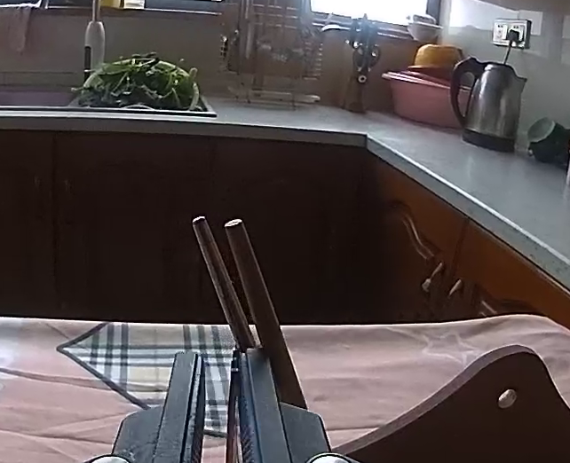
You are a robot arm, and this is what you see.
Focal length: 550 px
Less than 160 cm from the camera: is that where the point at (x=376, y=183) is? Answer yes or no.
Yes
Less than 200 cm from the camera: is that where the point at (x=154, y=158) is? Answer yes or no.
Yes
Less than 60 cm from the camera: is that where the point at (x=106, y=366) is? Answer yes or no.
Yes
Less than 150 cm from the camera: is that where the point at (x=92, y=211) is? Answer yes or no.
Yes
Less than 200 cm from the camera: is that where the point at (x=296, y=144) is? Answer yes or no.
Yes
